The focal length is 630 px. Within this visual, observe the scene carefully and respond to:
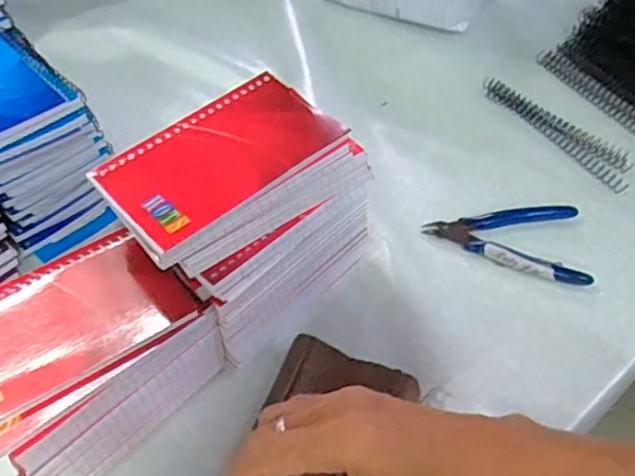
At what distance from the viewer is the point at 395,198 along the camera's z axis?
52.6 cm

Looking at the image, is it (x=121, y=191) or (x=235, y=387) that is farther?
(x=235, y=387)

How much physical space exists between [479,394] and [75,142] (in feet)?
1.13

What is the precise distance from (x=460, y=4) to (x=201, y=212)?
0.41 m

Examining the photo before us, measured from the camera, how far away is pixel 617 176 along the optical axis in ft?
1.74

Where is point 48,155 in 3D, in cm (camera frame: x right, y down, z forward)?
(-20.0, -6.1, 47.0)

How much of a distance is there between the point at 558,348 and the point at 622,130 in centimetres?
23.9

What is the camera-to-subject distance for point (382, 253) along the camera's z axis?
1.627 ft

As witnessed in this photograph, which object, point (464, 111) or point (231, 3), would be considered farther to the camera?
point (231, 3)

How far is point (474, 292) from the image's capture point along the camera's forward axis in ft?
1.52

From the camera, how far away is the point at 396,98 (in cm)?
62.4

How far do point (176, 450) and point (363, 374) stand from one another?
0.426ft

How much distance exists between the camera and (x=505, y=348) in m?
0.44

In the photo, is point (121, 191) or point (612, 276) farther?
point (612, 276)

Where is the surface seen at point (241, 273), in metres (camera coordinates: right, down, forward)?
(-0.045, 0.021, 0.374)

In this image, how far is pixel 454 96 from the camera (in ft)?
2.04

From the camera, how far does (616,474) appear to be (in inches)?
11.31

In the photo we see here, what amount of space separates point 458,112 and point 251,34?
24.3cm

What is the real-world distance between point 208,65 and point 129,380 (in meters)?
0.38

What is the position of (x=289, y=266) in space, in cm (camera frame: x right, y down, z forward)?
(-1.8, 1.8, 40.9)

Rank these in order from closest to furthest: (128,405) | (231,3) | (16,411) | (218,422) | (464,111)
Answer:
(16,411)
(128,405)
(218,422)
(464,111)
(231,3)

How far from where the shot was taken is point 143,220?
336mm

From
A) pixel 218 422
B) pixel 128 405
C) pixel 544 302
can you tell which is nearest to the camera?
pixel 128 405
